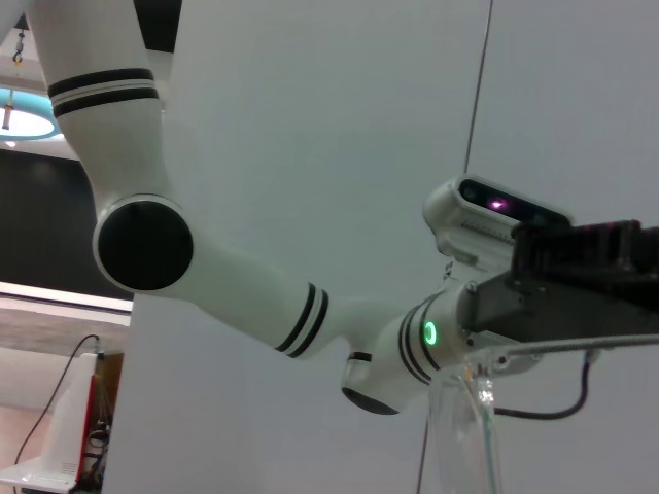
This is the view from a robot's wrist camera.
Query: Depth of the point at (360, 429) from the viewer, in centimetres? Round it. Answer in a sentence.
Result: Seen from the camera, the point at (360, 429) lies at a depth of 78 centimetres.
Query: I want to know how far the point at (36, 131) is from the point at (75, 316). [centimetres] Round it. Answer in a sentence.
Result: The vector from the point at (36, 131) to the point at (75, 316) has a length of 237 centimetres.
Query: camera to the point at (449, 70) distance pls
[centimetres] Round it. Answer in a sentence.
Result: Seen from the camera, the point at (449, 70) lies at a depth of 76 centimetres.
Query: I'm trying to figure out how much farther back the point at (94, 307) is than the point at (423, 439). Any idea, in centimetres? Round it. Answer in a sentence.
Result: The extra depth of the point at (94, 307) over the point at (423, 439) is 526 centimetres.
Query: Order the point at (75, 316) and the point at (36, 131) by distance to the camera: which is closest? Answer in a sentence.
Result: The point at (75, 316) and the point at (36, 131) differ in depth, and the closer of them is the point at (36, 131).
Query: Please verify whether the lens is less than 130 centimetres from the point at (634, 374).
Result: yes
